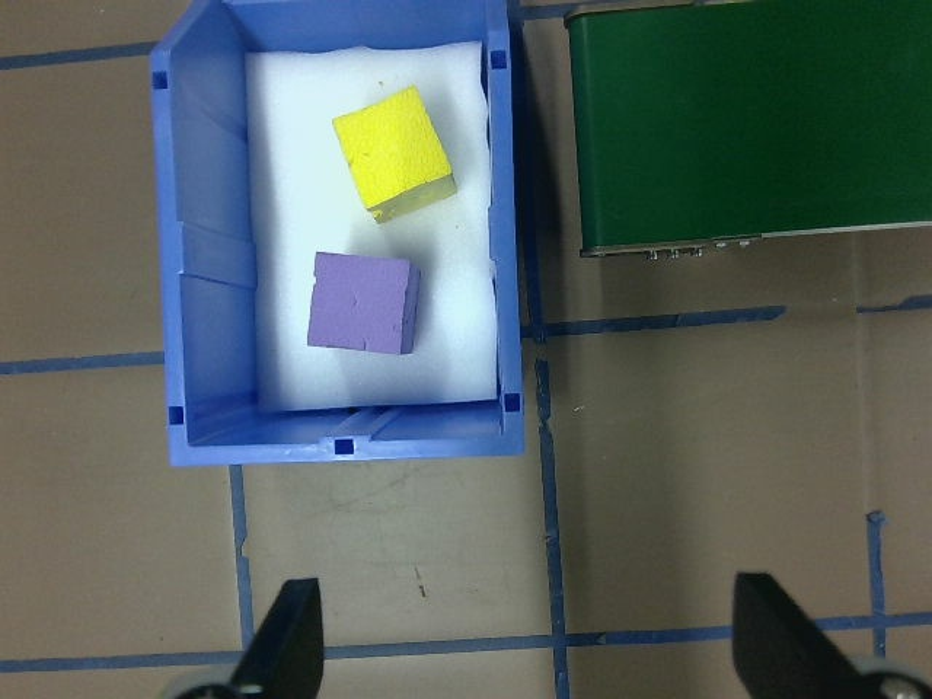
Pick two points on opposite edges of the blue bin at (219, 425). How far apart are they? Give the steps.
Real size ≈ 20.0 cm
Edge pixels: (160, 234), (513, 221)
Size in the image = √((513 - 160)² + (234 - 221)²) = 353 px
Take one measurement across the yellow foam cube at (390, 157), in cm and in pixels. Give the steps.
Real size ≈ 5.6 cm
Edge pixels: (352, 174), (437, 138)
Size in the image = √((437 - 352)² + (174 - 138)²) = 92 px
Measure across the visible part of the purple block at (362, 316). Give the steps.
Real size ≈ 5.8 cm
Edge pixels: (359, 349), (368, 256)
Size in the image = √((368 - 359)² + (349 - 256)²) = 93 px
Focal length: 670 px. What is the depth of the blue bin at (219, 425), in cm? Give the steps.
Depth = focal length · real size / size in the image = 670 · 20.0 / 353 = 38.0 cm
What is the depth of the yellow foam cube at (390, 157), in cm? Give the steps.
Depth = focal length · real size / size in the image = 670 · 5.6 / 92 = 40.8 cm
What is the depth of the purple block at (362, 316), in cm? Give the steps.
Depth = focal length · real size / size in the image = 670 · 5.8 / 93 = 41.8 cm
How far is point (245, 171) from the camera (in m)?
0.470
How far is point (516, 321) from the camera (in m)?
0.374
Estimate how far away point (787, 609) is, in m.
0.124
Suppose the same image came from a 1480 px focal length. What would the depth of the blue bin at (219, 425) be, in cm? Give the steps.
Depth = focal length · real size / size in the image = 1480 · 20.0 / 353 = 83.9 cm
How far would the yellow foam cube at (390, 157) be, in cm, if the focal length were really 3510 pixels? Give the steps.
Depth = focal length · real size / size in the image = 3510 · 5.6 / 92 = 213.7 cm
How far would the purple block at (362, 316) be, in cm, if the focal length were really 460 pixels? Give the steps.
Depth = focal length · real size / size in the image = 460 · 5.8 / 93 = 28.7 cm
